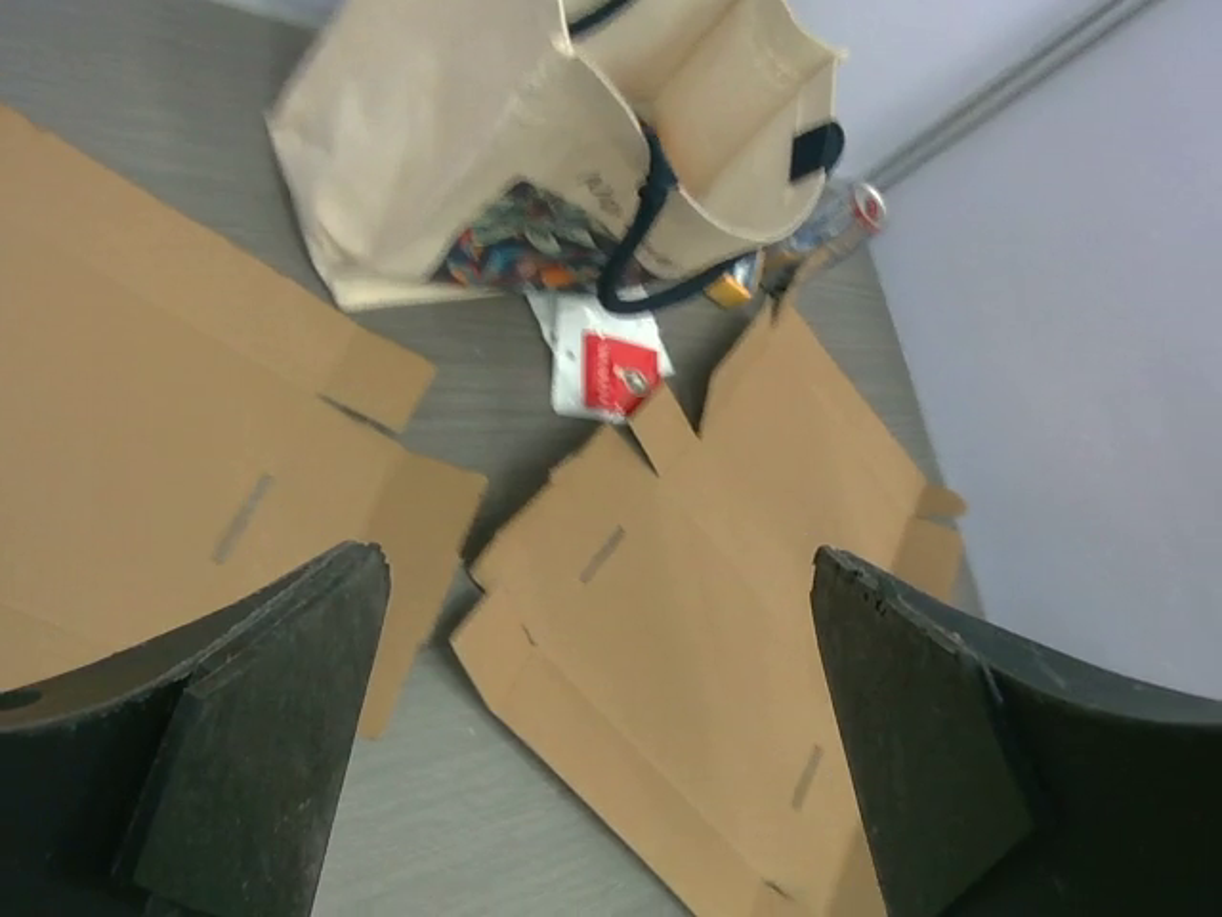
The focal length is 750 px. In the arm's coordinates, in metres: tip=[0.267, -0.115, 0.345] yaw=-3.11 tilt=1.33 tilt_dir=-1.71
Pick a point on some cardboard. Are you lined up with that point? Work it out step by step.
Cardboard: at (638, 639)
Spot straight below the gripper: (255, 696)
Offset right in the image ≈ 0.258 m
Offset up in the image ≈ 0.054 m
Image right, in the arm's axes = (cos(yaw), sin(yaw)) = (cos(-3.11), sin(-3.11)) = (-1.000, -0.032)
Image up, in the arm's axes = (-sin(yaw), cos(yaw)) = (0.032, -1.000)
Move = offset right * image right + offset up * image up = 0.258 * (-1.000, -0.032) + 0.054 * (0.032, -1.000) = (-0.256, -0.062) m
New position = tip + move = (0.267, -0.115) + (-0.256, -0.062) = (0.011, -0.177) m
Distance to move = sqrt((-0.256)^2 + (-0.062)^2) = 0.263 m
Lined up (within 0.02 m)? 0.263 >= 0.02, so no
